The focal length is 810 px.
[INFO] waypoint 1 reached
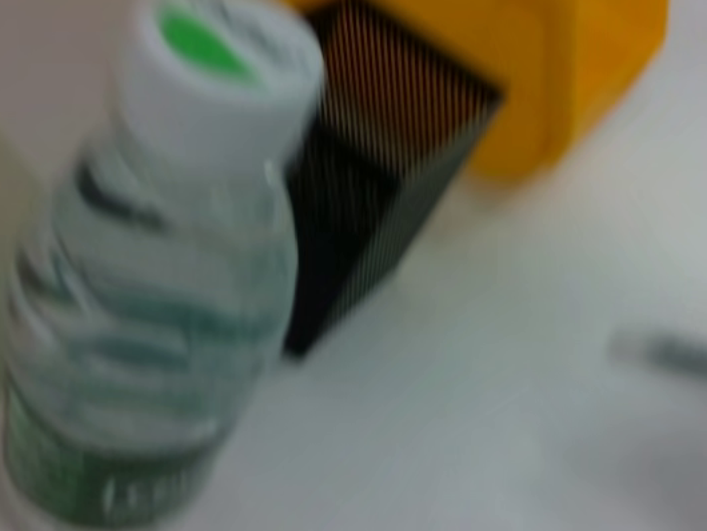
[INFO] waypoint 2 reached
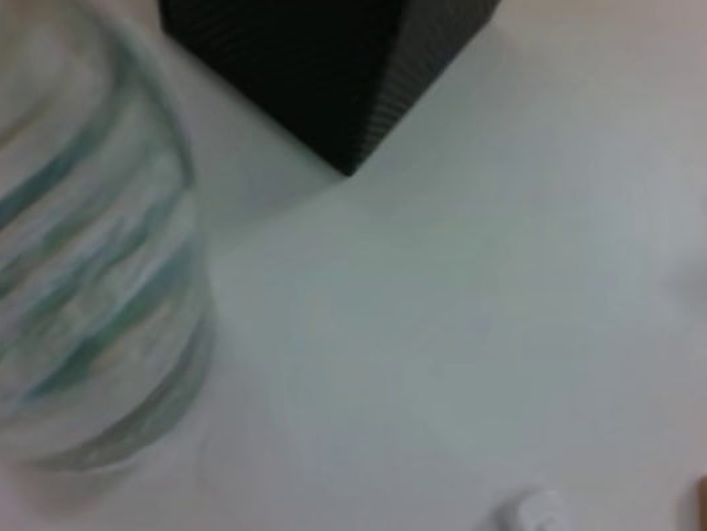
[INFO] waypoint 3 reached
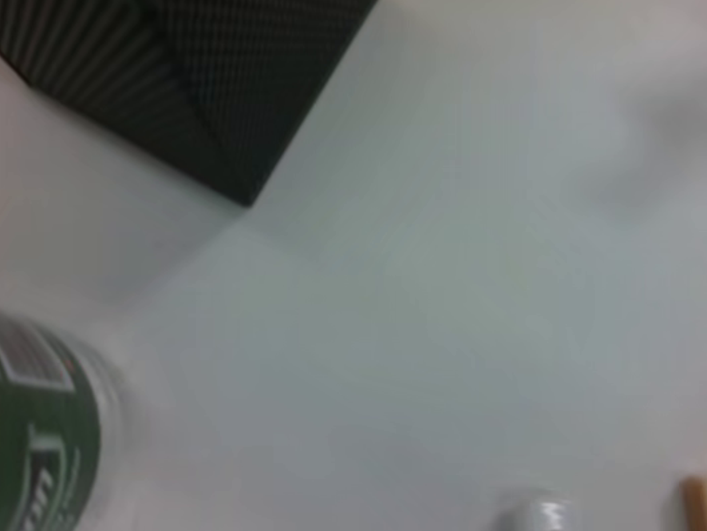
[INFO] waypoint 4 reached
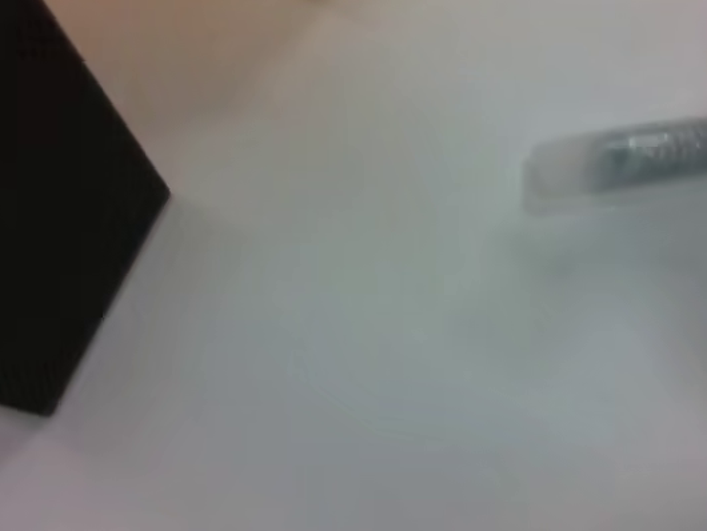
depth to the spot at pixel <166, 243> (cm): 23.5
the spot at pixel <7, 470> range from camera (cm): 21.9
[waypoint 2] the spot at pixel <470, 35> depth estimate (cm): 24.1
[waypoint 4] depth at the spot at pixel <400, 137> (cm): 24.3
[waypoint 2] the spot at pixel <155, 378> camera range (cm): 12.8
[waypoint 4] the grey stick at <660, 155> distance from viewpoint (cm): 23.3
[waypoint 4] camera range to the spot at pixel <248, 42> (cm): 25.4
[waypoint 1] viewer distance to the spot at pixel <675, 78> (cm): 67.9
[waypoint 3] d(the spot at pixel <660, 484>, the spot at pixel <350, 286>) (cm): 8.9
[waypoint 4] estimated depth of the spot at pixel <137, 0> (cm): 25.8
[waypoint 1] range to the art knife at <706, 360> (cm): 42.7
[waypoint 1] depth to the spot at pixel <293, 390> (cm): 32.3
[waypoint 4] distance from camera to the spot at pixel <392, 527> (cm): 21.3
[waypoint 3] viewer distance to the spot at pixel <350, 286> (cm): 20.9
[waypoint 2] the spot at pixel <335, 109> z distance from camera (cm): 20.4
